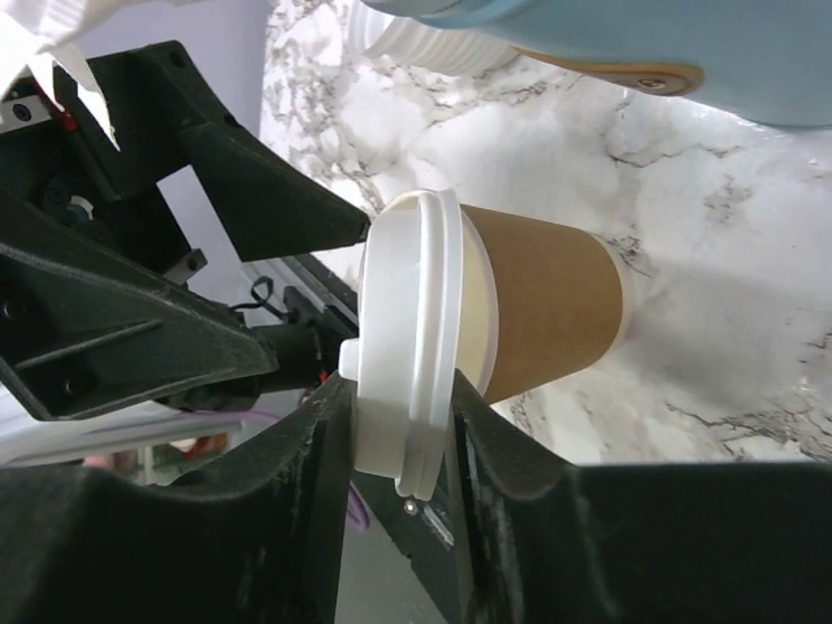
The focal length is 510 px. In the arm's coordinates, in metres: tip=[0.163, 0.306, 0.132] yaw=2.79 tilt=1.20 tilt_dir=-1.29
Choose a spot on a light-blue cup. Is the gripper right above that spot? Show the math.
Light-blue cup: pixel (752, 59)
Going straight down, the gripper lands at: (534, 368)
Gap right in the image ≈ 0.078 m
Gap up in the image ≈ 0.072 m
Image right, in the arm's axes = (cos(yaw), sin(yaw)) = (cos(2.79), sin(2.79)) = (-0.939, 0.344)
Image up, in the arm's axes = (-sin(yaw), cos(yaw)) = (-0.344, -0.939)
Move = gap right × image right + gap up × image up = 0.078 × (-0.939, 0.344) + 0.072 × (-0.344, -0.939) = (-0.098, -0.041) m
Goal = tip + move = (0.163, 0.306) + (-0.098, -0.041) = (0.065, 0.265) m
Distance to move = √((-0.098)² + (-0.041)²) = 0.106 m
Lined up (within 0.02 m)? 0.106 ≥ 0.02, so no
